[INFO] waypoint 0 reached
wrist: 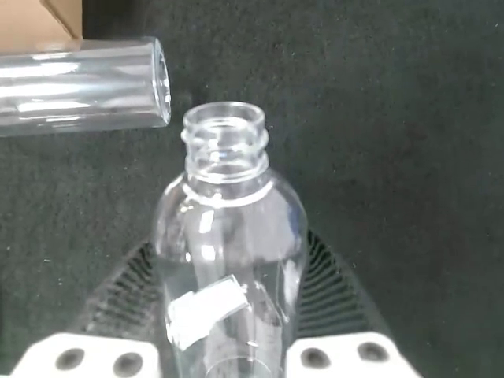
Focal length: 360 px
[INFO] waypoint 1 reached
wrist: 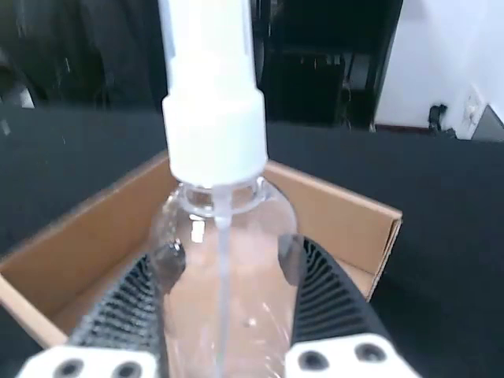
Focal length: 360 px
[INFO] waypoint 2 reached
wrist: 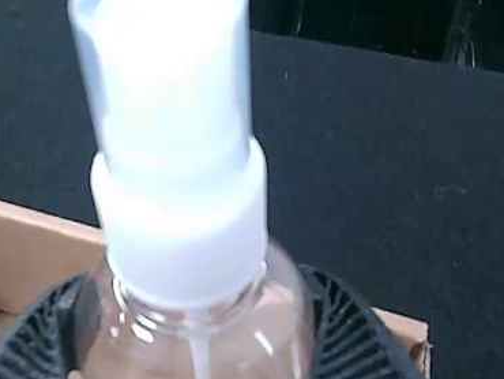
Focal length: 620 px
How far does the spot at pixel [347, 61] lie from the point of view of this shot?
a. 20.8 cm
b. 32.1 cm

b.

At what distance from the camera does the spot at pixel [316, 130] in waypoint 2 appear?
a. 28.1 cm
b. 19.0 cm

a.

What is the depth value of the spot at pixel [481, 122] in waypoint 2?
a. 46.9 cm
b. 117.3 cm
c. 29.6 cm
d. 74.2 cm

c.

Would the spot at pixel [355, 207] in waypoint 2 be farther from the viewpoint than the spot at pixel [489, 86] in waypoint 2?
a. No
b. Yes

a.

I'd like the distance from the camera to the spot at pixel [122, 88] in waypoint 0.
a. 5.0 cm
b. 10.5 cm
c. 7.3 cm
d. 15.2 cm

d.

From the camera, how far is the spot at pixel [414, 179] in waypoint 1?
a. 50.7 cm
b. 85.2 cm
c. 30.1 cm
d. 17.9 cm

c.

